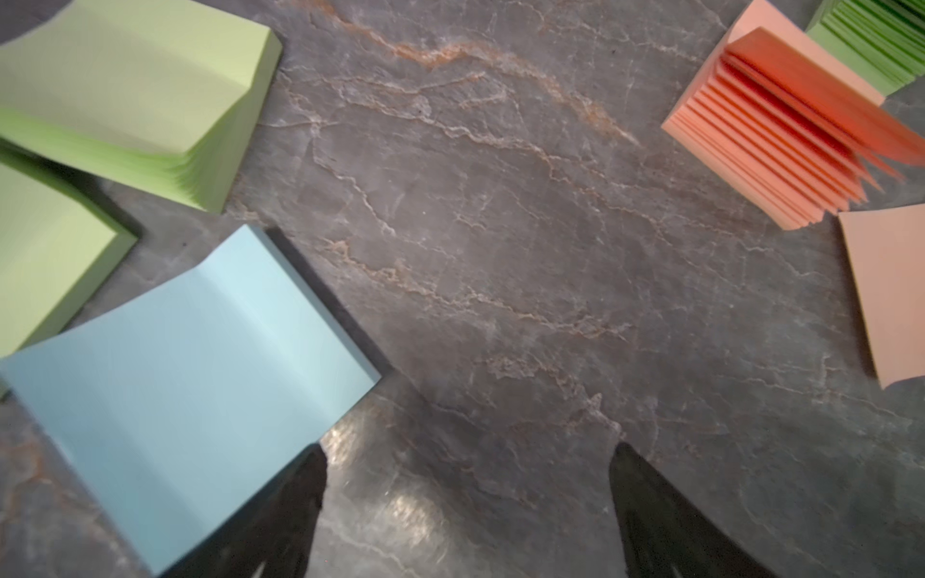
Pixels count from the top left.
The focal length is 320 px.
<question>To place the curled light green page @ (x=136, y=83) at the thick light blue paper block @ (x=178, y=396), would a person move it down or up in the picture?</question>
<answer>Down</answer>
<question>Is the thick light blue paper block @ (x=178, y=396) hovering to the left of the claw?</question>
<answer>Yep</answer>
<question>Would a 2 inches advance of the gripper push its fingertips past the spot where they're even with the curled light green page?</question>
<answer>Nope</answer>
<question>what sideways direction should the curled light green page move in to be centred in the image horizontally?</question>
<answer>Right</answer>
